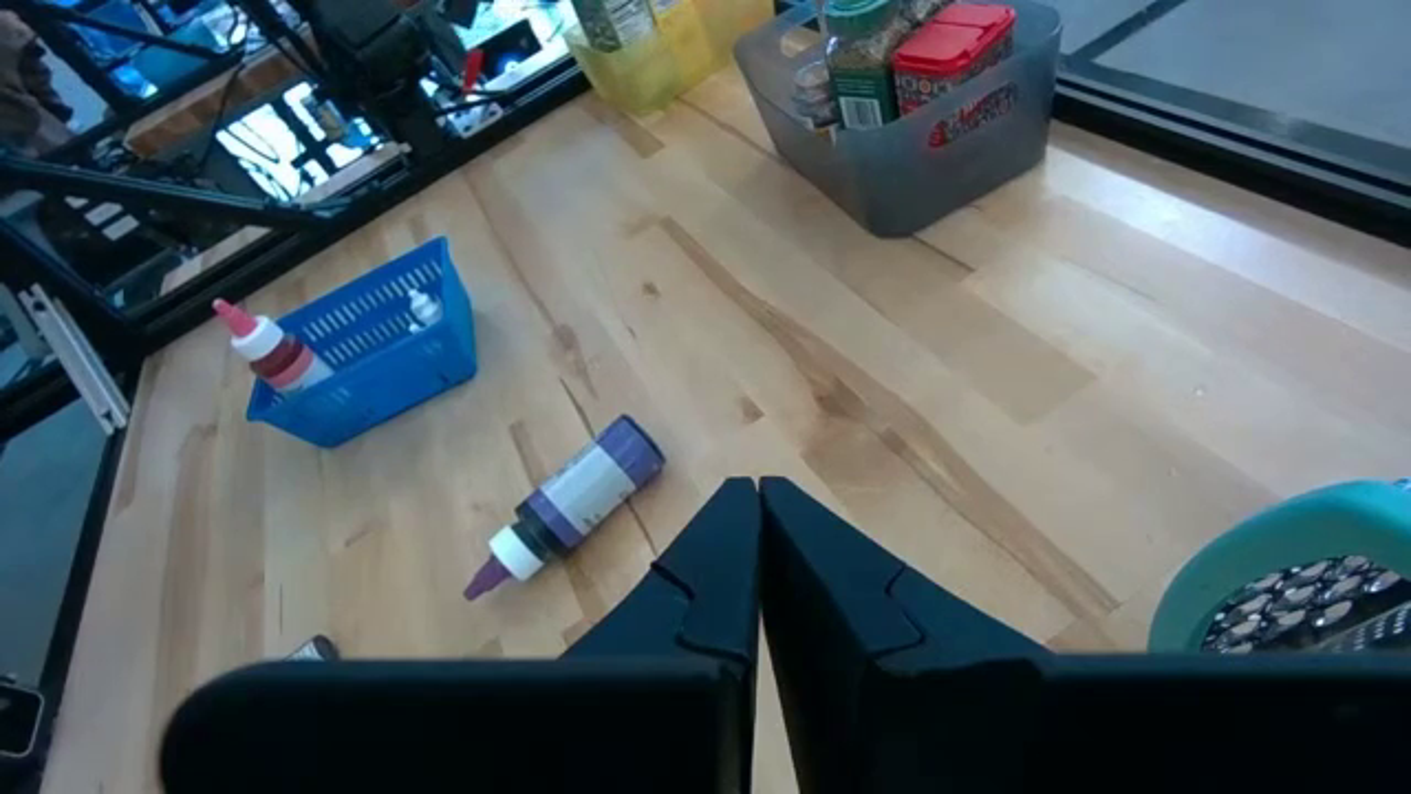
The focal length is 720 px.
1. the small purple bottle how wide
3.4 centimeters
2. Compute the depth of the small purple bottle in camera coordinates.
36.1 centimeters
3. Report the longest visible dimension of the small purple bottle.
12.0 centimeters
